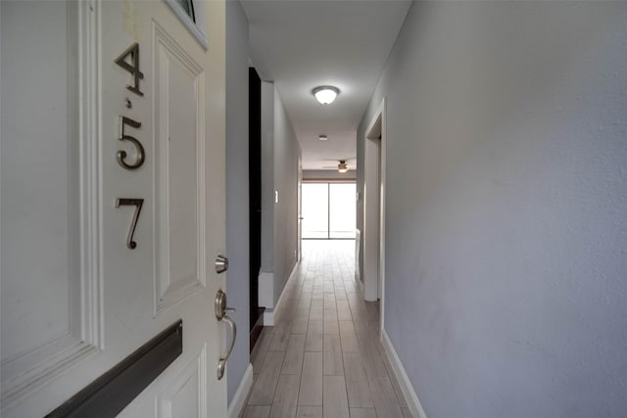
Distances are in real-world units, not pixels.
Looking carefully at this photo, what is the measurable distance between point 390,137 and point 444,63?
3.35 ft

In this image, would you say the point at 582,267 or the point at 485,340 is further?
the point at 485,340

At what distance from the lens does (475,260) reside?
1008 mm

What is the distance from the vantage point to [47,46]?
1.15 feet

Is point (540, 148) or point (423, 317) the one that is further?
point (423, 317)

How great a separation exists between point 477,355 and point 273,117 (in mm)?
2644

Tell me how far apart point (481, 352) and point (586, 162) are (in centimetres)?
69

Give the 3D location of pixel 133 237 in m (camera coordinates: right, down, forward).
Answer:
(-0.31, 0.05, 0.49)

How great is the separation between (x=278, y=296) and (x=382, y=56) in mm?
2621

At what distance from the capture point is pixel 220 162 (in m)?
0.87

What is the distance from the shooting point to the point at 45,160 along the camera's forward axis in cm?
35

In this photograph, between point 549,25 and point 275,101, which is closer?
point 549,25

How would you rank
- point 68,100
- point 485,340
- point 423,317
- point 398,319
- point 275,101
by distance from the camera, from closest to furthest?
1. point 68,100
2. point 485,340
3. point 423,317
4. point 398,319
5. point 275,101

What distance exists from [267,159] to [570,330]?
2652mm

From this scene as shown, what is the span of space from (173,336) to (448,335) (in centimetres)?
111

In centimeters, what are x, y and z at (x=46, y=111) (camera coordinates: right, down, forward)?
(-33, -12, 35)

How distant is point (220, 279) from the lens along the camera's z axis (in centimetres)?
87

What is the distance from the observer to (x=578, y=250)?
606mm

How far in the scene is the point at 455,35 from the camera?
1.17 meters

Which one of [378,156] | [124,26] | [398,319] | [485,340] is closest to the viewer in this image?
[124,26]

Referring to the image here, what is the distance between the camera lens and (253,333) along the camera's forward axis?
2.52 metres

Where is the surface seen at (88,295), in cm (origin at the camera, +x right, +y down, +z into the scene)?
(-32, 12, 40)

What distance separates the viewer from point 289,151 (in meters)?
4.16
